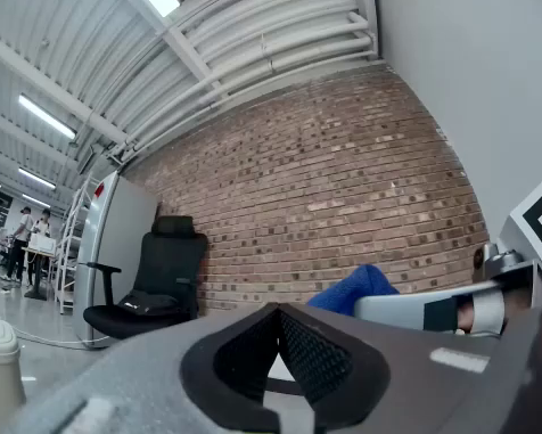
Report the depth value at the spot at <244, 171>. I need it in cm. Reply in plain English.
Approximately 135.6 centimeters.

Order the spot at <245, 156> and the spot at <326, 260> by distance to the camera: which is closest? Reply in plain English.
Looks like the spot at <326, 260>.

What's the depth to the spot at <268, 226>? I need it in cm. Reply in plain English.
About 111.5 centimeters.

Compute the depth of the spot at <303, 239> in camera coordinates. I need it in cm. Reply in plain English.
Roughly 99.5 centimeters.

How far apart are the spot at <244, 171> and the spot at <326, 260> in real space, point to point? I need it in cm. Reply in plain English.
Roughly 91.7 centimeters.

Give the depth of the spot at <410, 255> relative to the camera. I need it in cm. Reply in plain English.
Roughly 73.3 centimeters from the viewpoint.

